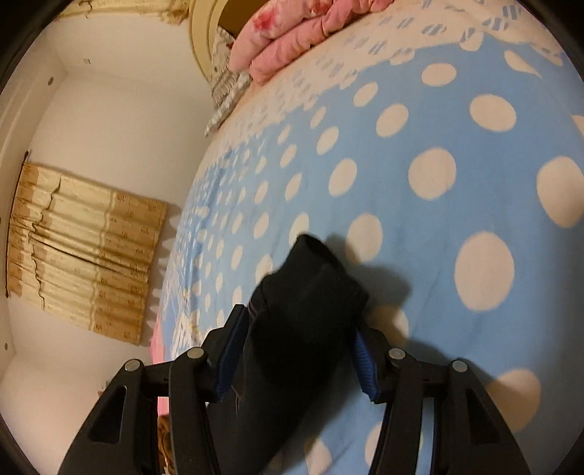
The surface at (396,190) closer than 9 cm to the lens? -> nope
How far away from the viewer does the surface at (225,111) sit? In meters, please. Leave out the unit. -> 0.844
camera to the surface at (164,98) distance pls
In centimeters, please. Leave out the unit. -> 140.5
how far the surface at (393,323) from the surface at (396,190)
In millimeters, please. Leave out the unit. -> 81
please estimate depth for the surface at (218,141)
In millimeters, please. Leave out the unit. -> 844
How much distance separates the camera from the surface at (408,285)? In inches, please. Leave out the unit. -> 4.2
